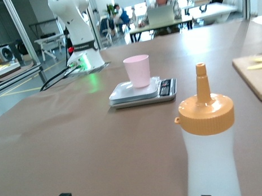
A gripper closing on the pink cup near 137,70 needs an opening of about 6.5 cm.
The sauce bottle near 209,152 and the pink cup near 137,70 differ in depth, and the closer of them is the sauce bottle.
